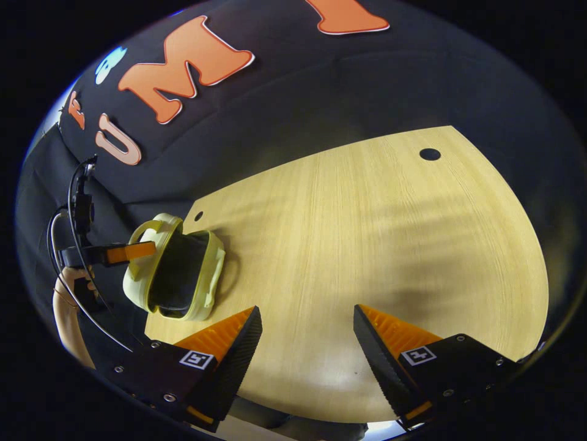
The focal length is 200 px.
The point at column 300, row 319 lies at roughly 30.4 cm from the camera.
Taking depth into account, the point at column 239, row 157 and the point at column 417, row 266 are 59.5 cm apart.
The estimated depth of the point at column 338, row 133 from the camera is 48.5 cm.
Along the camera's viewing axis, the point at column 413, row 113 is 36.8 cm out.
